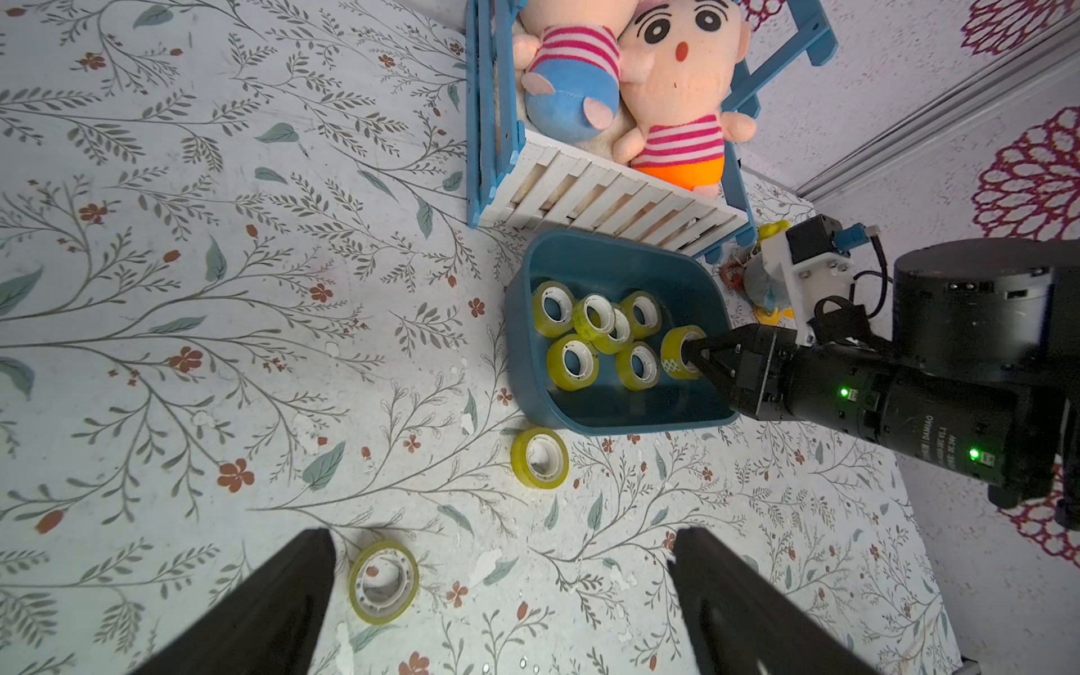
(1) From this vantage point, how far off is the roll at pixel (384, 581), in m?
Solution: 0.252 m
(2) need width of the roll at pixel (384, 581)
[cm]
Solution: 4.2 cm
